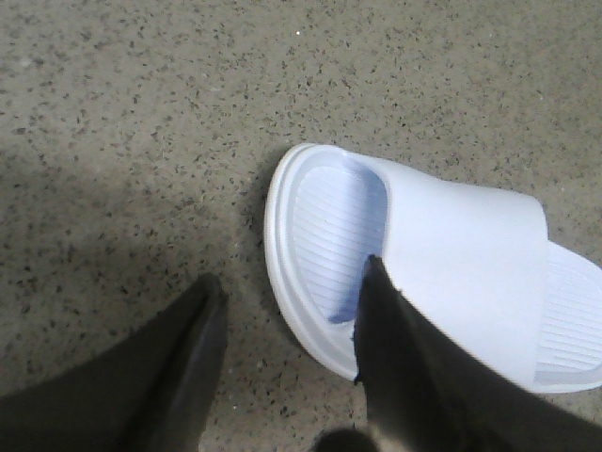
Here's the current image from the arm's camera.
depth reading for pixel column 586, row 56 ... 15.2 in.
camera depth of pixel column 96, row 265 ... 7.1 in.
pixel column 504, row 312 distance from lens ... 7.7 in.
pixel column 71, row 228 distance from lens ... 7.0 in.
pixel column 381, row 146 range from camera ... 10.3 in.
